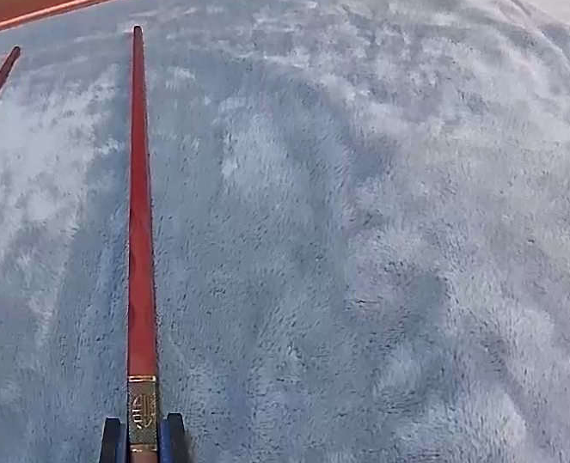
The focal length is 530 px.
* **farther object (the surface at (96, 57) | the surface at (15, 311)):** the surface at (96, 57)
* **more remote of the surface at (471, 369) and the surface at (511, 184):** the surface at (511, 184)
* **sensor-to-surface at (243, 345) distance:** 0.133 m
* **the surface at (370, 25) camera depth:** 0.245 m
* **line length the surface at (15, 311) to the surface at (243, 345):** 0.071 m
